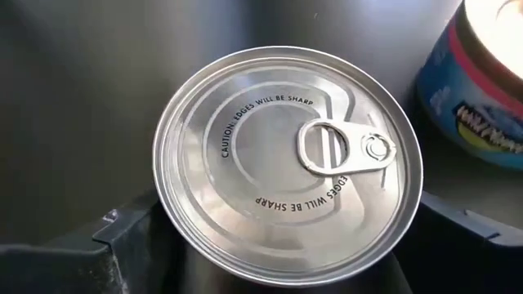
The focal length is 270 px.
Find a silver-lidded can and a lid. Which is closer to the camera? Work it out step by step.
Silver-lidded can: at (288, 167), depth ≈ 8.2 cm
Lid: at (494, 15), depth ≈ 10.2 cm
Compare the depths: 8.2 < 10.2
Answer: silver-lidded can
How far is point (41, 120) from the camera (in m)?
0.132
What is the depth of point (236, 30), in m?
0.165
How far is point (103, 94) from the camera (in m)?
0.140
